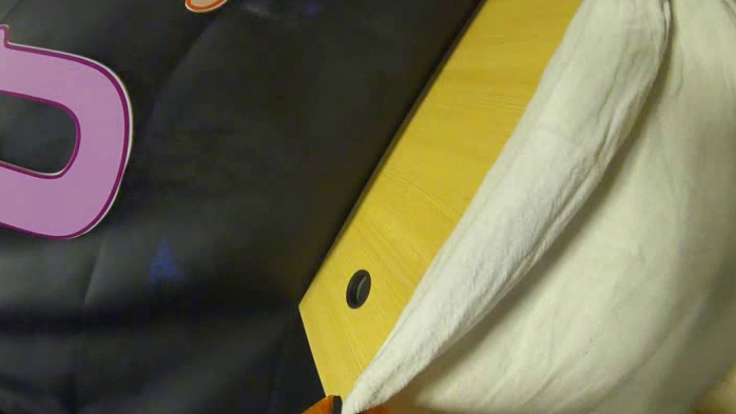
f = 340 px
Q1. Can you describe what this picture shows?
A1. A yellowish wooden board with a dark hole lies between a black surface bearing part of a purple shape and a folded piece of off-white cloth.

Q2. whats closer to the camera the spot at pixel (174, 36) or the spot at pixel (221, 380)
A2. the spot at pixel (174, 36)

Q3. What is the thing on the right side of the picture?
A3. Off-white, wrinkled fabric

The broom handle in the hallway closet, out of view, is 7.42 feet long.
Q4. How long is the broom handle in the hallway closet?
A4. 7.42 feet

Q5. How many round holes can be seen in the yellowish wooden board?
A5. There is one round hole in the board.

